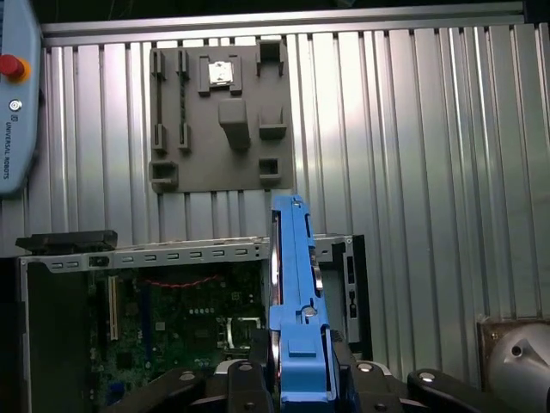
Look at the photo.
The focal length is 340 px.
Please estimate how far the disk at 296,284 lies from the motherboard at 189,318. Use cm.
Looks like 35.8 cm.
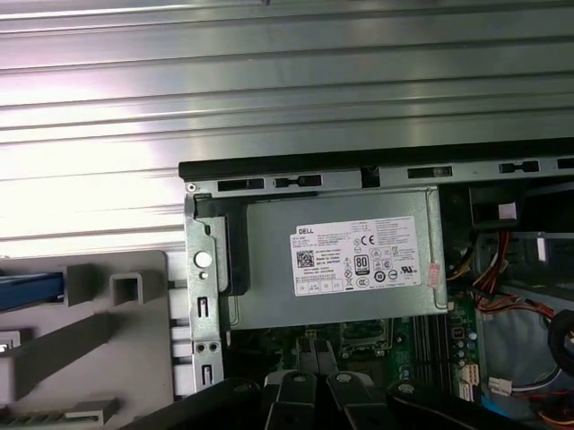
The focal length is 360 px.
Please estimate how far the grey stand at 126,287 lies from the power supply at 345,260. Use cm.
Looks like 23.2 cm.
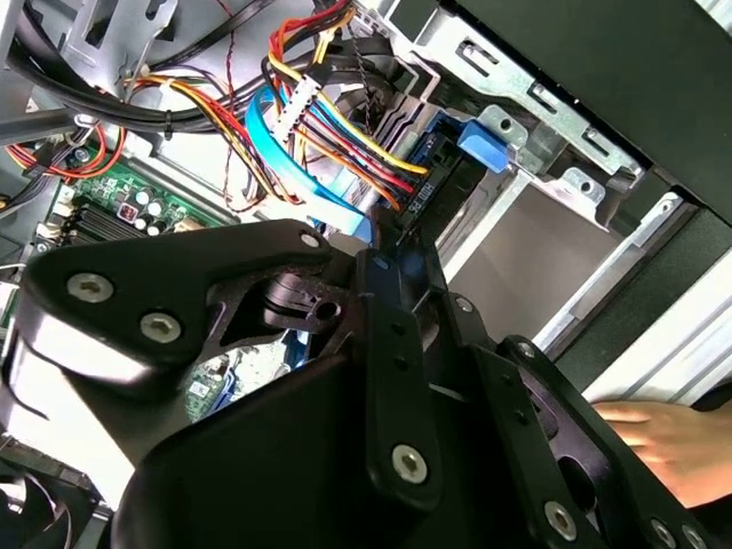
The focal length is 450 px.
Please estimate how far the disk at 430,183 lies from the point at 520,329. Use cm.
Looks like 8.4 cm.
